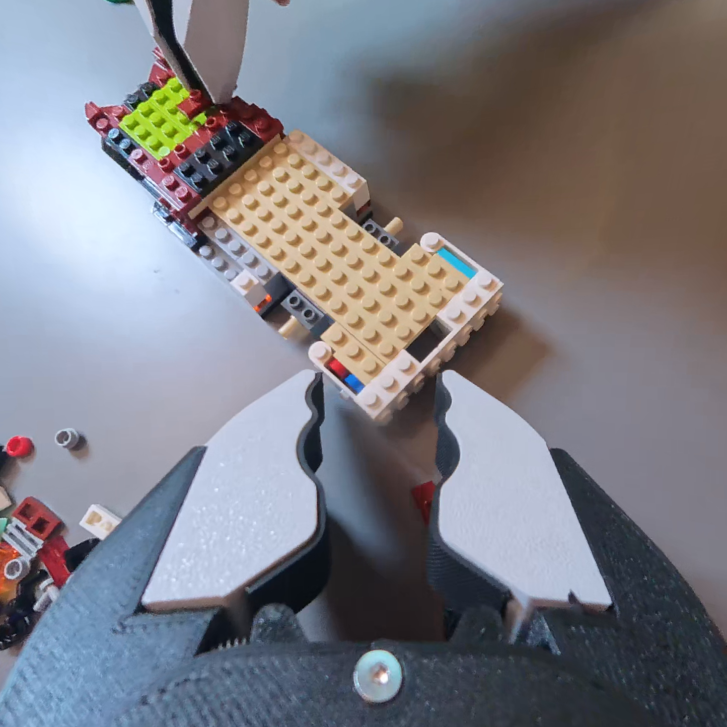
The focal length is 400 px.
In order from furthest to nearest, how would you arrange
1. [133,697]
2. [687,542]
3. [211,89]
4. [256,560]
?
[211,89], [687,542], [256,560], [133,697]

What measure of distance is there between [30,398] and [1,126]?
0.150 metres

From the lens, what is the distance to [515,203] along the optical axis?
6.73 inches

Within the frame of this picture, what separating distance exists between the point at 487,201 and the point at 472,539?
14.7 cm

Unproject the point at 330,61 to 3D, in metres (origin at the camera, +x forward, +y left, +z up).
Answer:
(0.210, 0.015, 0.143)

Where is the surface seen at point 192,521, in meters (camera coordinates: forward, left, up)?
(0.073, 0.032, -0.030)

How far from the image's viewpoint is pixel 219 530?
0.071 m

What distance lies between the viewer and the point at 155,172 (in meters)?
0.166

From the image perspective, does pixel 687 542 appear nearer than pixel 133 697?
No

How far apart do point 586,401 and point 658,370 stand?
0.093 feet

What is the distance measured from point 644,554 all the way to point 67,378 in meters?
0.202

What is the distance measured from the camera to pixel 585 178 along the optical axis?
0.558 feet

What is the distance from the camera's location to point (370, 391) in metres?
0.129

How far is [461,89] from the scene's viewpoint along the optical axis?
19.4 cm

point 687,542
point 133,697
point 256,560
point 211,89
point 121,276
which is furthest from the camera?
point 121,276

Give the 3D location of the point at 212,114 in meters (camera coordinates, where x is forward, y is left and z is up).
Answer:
(0.172, 0.059, 0.096)

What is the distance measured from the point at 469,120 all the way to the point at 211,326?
0.473 ft

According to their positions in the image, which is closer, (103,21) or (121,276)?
(121,276)

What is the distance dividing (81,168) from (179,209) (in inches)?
3.56

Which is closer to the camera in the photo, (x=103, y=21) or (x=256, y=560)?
(x=256, y=560)

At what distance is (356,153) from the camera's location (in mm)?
190

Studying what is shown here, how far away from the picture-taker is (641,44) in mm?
189

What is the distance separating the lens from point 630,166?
0.169 meters
